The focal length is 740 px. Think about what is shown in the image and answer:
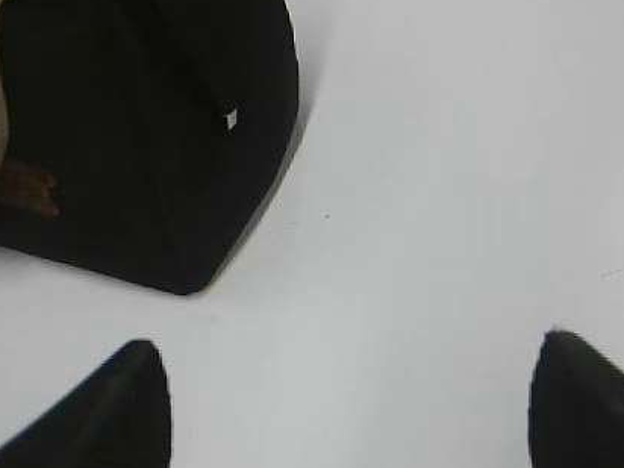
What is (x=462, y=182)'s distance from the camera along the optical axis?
1.413 ft

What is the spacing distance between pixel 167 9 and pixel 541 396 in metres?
0.256

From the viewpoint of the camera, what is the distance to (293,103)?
0.439 meters

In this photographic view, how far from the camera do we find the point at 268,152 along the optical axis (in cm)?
42.0

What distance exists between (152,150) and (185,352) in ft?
0.337

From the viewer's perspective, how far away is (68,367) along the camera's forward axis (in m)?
0.377

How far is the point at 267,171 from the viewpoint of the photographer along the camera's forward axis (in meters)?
0.422

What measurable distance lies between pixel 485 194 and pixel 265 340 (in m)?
0.152

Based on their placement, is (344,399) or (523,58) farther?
(523,58)

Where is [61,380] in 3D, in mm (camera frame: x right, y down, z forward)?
(-122, 72, 373)

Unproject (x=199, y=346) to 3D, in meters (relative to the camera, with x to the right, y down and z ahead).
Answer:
(-0.057, 0.057, 0.379)

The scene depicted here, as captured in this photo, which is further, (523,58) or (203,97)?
(523,58)

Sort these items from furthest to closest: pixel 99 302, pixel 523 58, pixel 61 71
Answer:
1. pixel 523 58
2. pixel 99 302
3. pixel 61 71

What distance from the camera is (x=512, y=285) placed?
387 mm

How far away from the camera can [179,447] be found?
349mm

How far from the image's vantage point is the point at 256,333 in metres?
0.381

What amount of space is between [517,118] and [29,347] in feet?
1.008

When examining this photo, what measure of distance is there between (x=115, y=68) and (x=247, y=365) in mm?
153

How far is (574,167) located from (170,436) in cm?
36.5

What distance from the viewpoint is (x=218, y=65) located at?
359 mm

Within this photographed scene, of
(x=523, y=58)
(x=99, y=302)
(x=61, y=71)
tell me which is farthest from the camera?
(x=523, y=58)

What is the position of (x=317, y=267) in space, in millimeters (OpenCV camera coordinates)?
(3, 18, 402)
